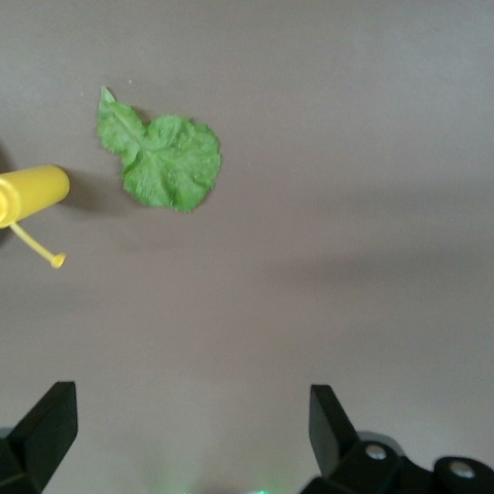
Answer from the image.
Operator: Moving the leaf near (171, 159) toward the yellow squeeze bottle: is that a move to the left or to the right in this view?
Robot: left
Operator: moving the gripper 50 cm forward: do the fingertips end up short of the leaf?
Robot: no
